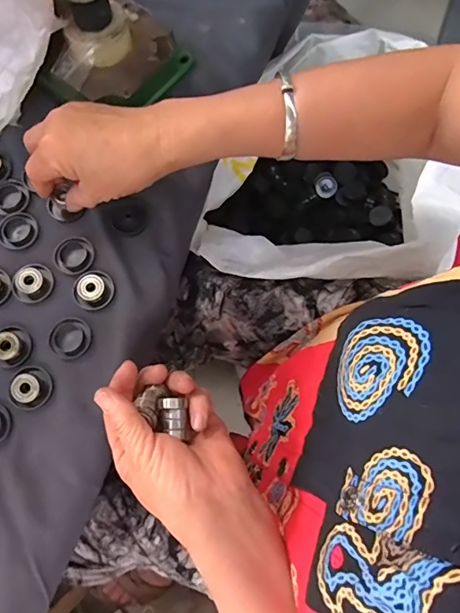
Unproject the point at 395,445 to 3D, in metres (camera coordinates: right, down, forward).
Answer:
(0.087, 0.074, 0.239)

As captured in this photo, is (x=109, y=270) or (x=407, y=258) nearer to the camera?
(x=109, y=270)

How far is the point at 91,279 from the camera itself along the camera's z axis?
0.375 m

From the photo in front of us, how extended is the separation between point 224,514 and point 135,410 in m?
0.088

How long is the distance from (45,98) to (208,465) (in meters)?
0.367

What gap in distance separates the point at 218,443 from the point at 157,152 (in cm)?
20.8

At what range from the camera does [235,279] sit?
18.44 inches

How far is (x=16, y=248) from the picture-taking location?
0.394m

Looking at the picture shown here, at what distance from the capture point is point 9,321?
37.7cm

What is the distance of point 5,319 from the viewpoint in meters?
0.378

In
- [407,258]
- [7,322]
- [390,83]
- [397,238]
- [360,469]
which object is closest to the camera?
[360,469]

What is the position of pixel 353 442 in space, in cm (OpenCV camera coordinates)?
(7.3, 8.1, 26.9)

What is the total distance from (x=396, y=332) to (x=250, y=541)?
161mm

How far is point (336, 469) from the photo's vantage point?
0.917 ft

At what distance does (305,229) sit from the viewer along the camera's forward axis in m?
0.682

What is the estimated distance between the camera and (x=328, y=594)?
25.2 centimetres

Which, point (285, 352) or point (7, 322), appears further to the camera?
point (285, 352)

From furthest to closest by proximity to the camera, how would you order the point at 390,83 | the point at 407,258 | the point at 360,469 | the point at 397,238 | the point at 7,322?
the point at 397,238
the point at 407,258
the point at 7,322
the point at 390,83
the point at 360,469

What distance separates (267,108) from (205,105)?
44 millimetres

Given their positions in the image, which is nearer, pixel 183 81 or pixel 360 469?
pixel 360 469

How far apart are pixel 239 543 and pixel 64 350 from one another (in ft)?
0.649

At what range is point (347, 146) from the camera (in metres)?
0.341

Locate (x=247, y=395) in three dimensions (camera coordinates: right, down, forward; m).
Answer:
(0.021, 0.106, 0.538)
